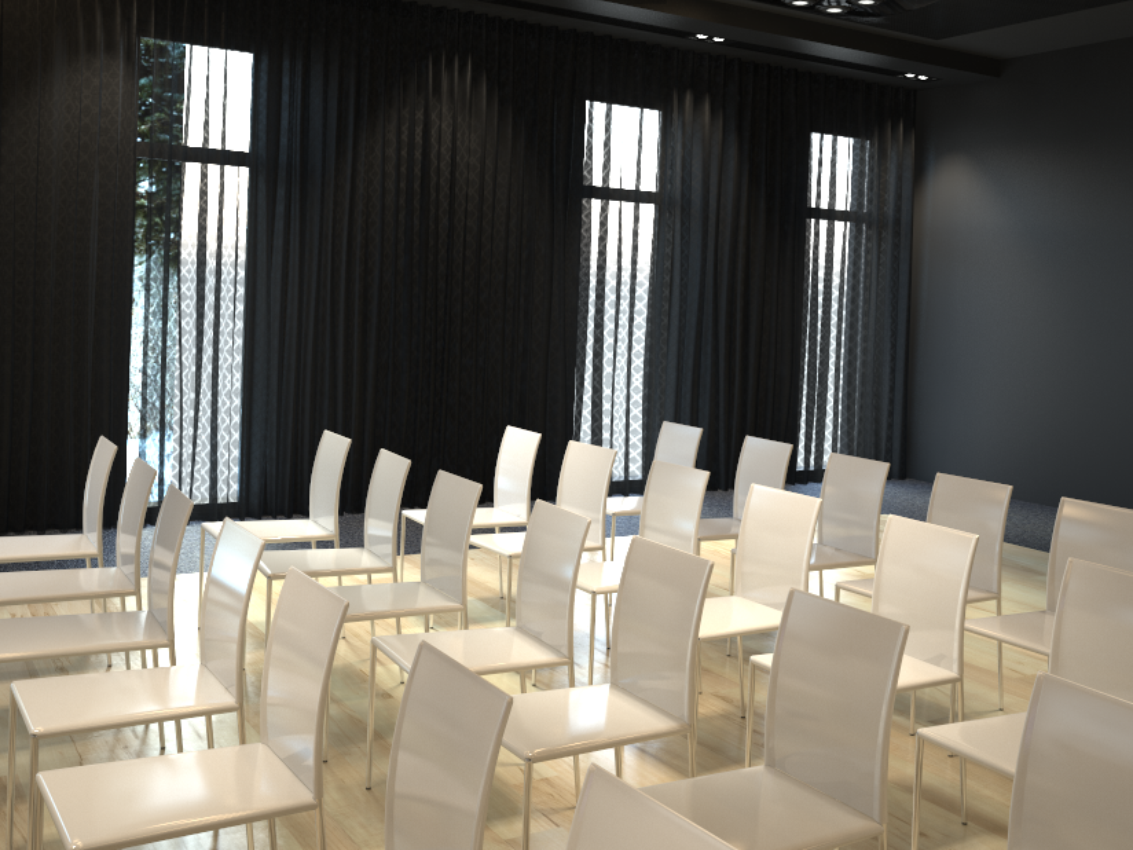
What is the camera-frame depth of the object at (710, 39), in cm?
924.5
